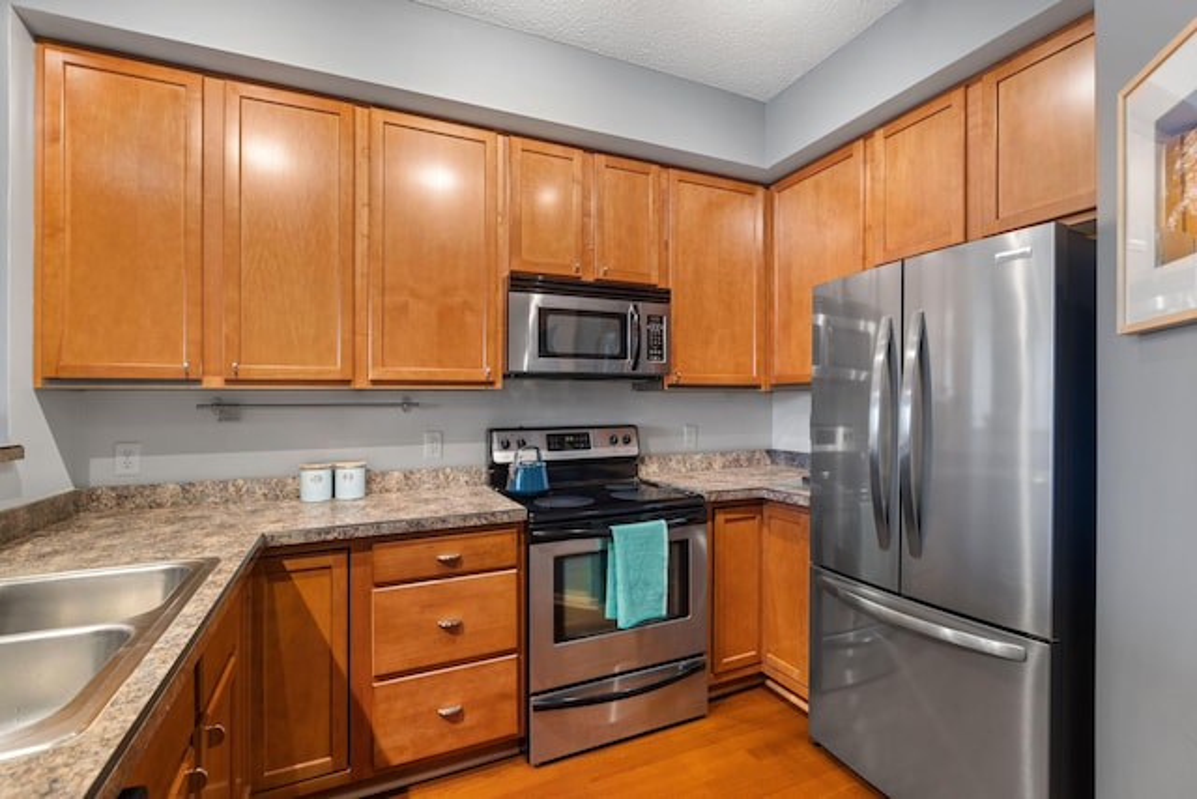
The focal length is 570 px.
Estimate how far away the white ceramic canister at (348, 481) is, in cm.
221.1
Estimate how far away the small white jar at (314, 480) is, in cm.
217.2
